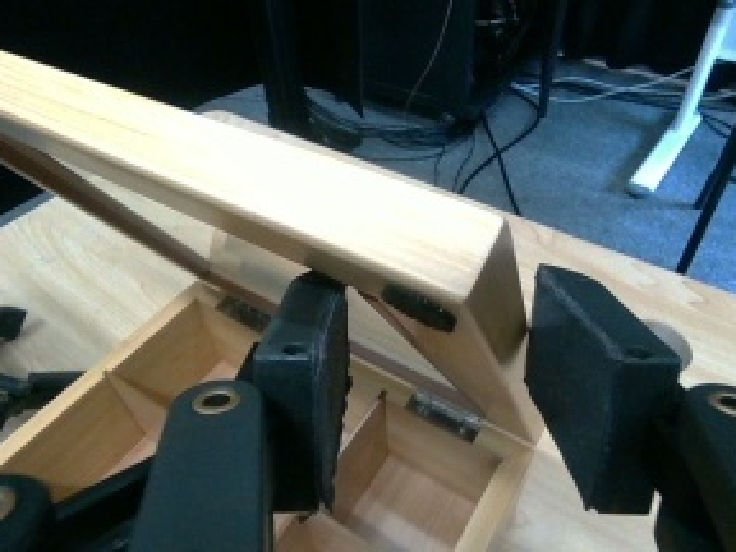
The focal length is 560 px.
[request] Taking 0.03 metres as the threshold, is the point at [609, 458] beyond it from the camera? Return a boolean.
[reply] true
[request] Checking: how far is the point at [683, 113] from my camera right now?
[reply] 1.60 metres
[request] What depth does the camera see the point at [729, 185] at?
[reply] 1.47 metres
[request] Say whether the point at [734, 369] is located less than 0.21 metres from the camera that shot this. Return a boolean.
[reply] false
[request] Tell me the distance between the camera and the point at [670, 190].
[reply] 1.48 metres
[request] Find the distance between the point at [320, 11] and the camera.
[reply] 1.48 metres
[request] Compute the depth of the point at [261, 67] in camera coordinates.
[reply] 1.52 metres
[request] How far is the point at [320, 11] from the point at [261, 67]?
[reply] 0.22 metres
